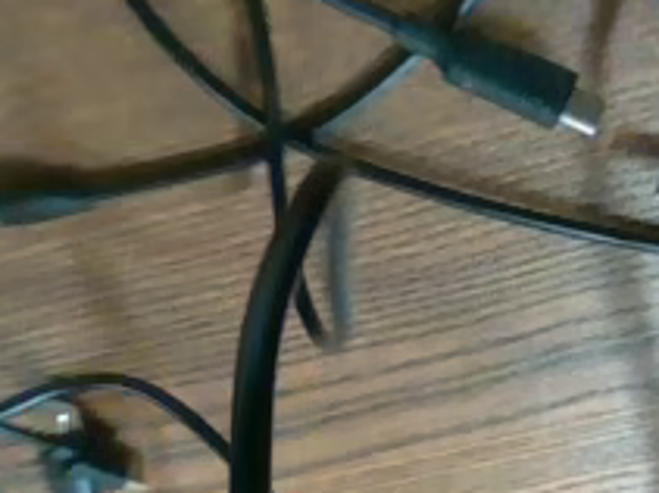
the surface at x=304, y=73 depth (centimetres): 20.7
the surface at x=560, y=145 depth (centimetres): 20.9
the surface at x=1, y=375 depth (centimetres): 23.5
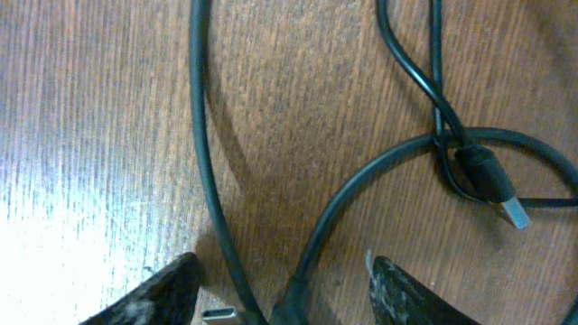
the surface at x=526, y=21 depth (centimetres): 10.0
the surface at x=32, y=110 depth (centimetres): 8.5
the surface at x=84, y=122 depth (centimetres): 8.8
